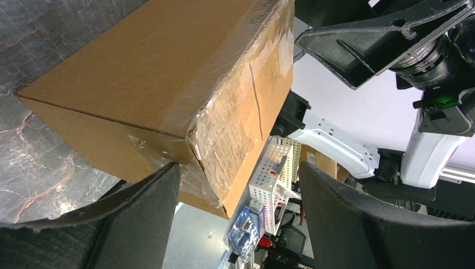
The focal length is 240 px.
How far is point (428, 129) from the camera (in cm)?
32.7
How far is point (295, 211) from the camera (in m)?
4.081
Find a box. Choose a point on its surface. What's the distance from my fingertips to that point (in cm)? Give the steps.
Where the fingertips would meet: pixel (238, 165), depth ≈ 14.9 cm
Box: pixel (167, 93), depth ≈ 15.0 cm
Forward = object depth - fingertip depth = 15.0 - 14.9 = 0.1 cm
Right of the fingertips ≈ -4.4 cm
Down from the fingertips ≈ -4.4 cm
Distance = √(forward² + right² + down²) = √(0.1² + (-4.4)² + (-4.4)²) = 6.2 cm
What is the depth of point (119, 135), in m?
0.157
